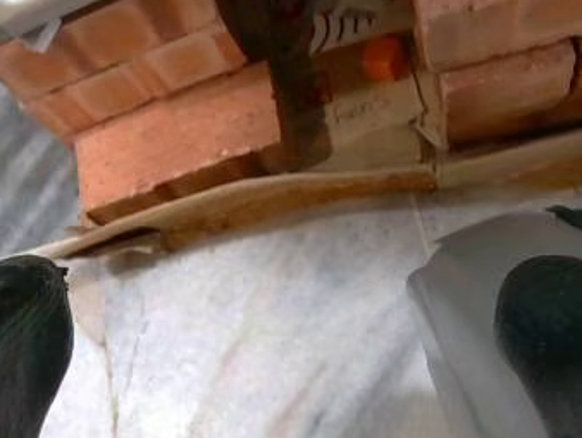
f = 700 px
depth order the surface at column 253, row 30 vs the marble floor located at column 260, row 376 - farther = surface at column 253, row 30
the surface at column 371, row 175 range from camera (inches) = 22.1
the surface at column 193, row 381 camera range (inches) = 24.0
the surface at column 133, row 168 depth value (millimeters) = 634
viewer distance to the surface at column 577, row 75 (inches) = 20.4
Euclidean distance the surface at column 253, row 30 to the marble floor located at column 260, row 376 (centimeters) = 33.5
